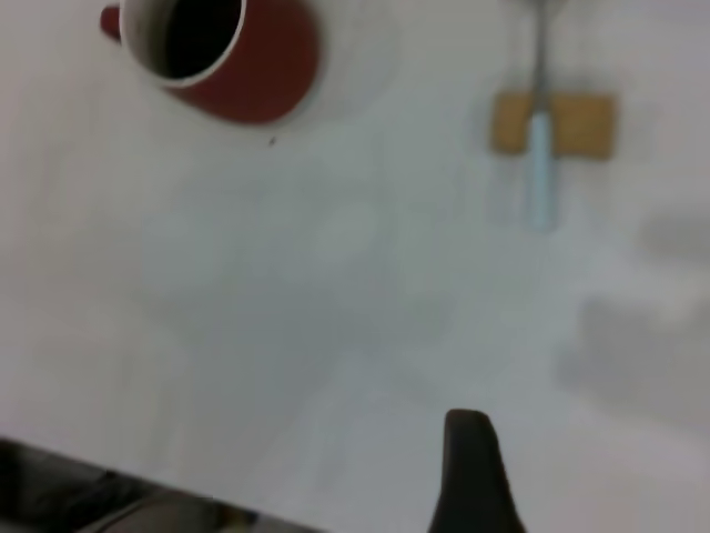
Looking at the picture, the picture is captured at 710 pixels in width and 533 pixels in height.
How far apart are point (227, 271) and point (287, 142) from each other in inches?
3.72

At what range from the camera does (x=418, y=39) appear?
411 millimetres

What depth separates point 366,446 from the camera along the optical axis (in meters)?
0.417

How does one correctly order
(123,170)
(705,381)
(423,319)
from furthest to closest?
(123,170) → (423,319) → (705,381)

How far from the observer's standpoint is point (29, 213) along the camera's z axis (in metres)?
0.511

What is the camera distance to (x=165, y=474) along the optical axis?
0.470m

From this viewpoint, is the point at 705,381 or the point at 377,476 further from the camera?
the point at 377,476

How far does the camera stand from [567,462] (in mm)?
374

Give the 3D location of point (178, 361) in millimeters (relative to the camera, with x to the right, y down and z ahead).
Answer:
(-118, 61, 466)

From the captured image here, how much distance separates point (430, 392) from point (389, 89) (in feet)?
0.611

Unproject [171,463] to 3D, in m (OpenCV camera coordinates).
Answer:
(-0.123, 0.132, 0.469)

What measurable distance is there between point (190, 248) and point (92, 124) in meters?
0.121

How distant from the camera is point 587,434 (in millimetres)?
370

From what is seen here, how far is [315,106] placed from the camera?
43.2 centimetres

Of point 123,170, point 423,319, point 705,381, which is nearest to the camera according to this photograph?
point 705,381

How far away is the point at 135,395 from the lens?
0.479 meters

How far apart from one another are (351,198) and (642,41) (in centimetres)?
18.4

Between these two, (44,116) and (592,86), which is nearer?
(592,86)

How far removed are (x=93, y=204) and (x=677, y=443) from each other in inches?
15.91

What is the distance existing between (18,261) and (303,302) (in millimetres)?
238

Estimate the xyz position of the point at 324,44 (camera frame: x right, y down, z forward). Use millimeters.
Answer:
(-16, -145, 432)

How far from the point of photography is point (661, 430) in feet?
1.171
